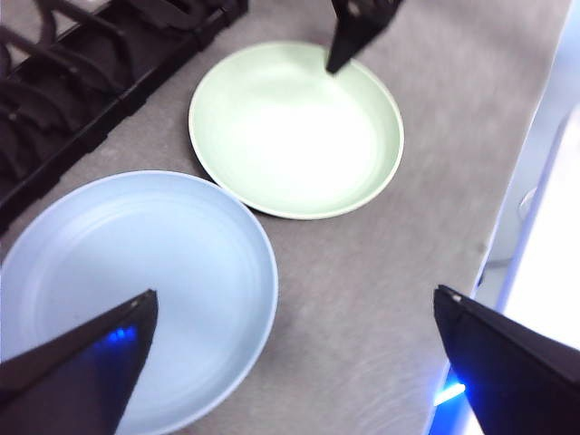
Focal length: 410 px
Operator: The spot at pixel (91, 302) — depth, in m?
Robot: 0.318
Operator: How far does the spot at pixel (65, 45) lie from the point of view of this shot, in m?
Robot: 0.417
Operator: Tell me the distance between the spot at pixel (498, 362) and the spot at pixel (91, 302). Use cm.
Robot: 30.3
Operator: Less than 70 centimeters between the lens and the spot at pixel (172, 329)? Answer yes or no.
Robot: yes
